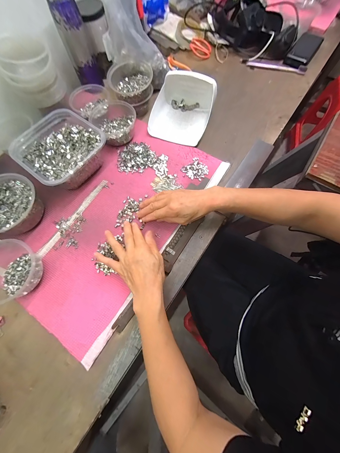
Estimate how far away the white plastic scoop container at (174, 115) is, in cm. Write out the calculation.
Opposite edges: (194, 71), (171, 142)
Physical size ≈ 19.8 cm
Size in pixels = √((194 − 171)² + (142 − 71)²) = 75 px
Focal length ≈ 190 px
Depth = focal length × physical size ÷ size in pixels = 190 × 19.8 ÷ 75 = 50.2 cm
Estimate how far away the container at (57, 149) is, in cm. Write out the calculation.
Opposite edges: (89, 122), (34, 178)
Physical size ≈ 19.0 cm
Size in pixels = √((89 − 34)² + (178 − 122)²) = 78 px
Depth = focal length × physical size ÷ size in pixels = 190 × 19.0 ÷ 78 = 46.3 cm
